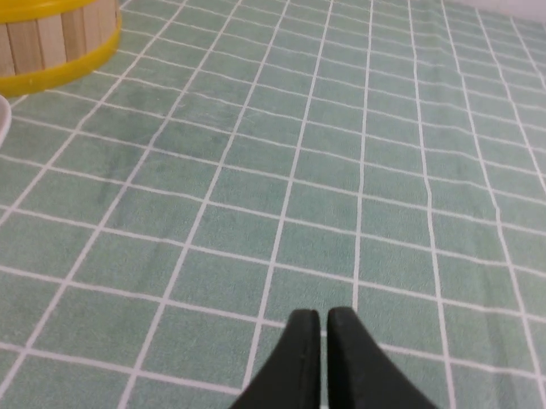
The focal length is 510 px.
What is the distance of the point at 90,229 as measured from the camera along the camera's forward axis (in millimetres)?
292

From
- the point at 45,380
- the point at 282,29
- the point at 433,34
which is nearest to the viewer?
the point at 45,380

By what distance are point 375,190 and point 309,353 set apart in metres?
0.273

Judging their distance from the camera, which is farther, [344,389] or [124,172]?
[124,172]

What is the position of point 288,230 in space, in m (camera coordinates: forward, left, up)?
(0.313, -0.010, -0.016)

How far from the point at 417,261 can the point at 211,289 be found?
0.412ft

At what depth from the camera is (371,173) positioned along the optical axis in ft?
1.214

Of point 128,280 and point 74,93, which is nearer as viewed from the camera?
point 128,280

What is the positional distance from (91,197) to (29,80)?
124 mm

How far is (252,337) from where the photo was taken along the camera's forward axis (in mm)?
252

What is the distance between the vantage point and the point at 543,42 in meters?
0.639

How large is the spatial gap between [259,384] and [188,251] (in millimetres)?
211

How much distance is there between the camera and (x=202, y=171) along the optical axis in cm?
34.4

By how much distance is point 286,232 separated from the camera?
1.023 ft

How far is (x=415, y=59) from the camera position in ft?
1.756

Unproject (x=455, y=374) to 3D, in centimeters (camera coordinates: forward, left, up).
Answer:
(25.0, -9.0, -8.4)

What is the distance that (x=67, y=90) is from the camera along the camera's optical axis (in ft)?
1.288

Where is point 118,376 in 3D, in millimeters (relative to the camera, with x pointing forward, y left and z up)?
(229, 68, -75)

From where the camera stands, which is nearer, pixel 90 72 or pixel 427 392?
pixel 427 392

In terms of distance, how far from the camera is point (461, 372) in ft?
0.826

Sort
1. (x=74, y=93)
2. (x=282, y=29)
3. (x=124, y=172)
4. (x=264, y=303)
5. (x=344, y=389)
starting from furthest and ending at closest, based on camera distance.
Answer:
(x=282, y=29), (x=74, y=93), (x=124, y=172), (x=264, y=303), (x=344, y=389)

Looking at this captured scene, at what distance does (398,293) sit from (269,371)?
0.695ft

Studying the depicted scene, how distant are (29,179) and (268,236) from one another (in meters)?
0.145
